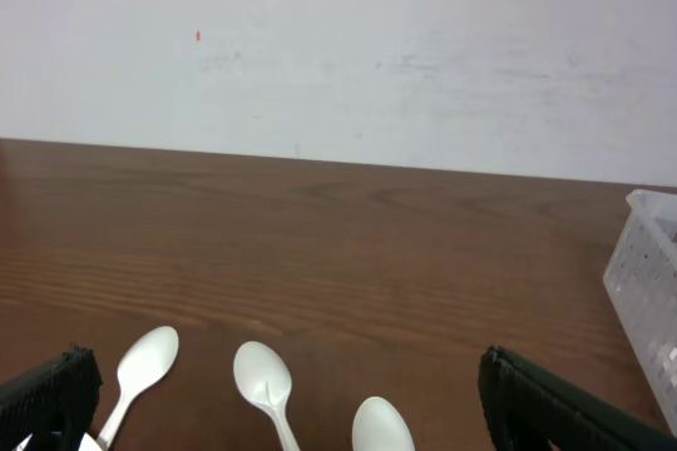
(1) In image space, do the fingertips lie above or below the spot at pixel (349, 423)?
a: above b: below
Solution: a
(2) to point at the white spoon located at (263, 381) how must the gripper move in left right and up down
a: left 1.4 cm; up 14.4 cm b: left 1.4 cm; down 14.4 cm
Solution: b
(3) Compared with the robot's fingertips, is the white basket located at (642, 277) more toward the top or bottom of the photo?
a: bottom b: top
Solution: b
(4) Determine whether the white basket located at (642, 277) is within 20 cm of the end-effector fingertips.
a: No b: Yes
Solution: a
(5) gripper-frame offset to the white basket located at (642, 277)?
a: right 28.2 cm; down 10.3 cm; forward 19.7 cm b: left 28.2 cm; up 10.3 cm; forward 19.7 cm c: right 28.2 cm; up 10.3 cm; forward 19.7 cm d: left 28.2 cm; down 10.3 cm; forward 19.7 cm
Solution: a
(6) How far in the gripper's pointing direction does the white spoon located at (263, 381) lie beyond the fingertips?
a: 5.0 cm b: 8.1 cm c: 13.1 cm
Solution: c
